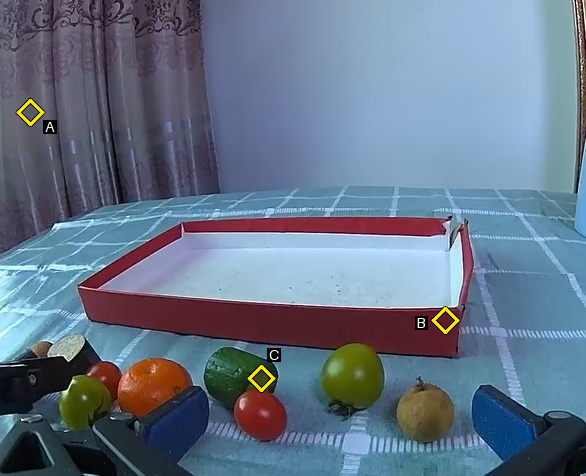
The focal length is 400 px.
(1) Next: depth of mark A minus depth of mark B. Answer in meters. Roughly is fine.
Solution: 0.71 meters
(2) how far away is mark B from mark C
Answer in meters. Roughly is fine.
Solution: 0.11 meters
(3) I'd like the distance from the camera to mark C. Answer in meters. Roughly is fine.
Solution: 0.21 meters
